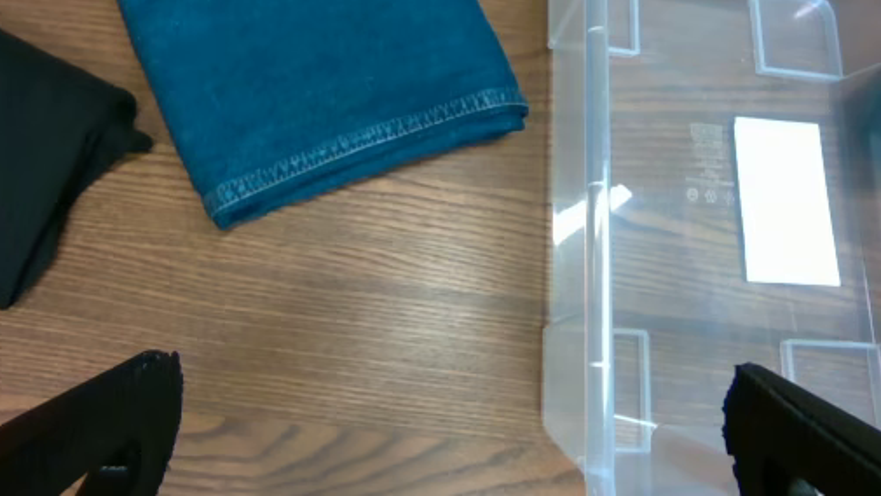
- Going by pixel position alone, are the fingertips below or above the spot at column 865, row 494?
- Above
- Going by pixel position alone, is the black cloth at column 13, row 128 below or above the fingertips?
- Above
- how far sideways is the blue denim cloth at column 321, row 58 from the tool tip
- 7.8 centimetres left
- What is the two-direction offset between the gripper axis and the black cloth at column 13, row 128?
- 25.1 centimetres left and 4.1 centimetres down
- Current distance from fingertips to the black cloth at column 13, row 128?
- About 34.4 centimetres
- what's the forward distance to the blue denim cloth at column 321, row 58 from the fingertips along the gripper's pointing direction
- About 27.2 centimetres
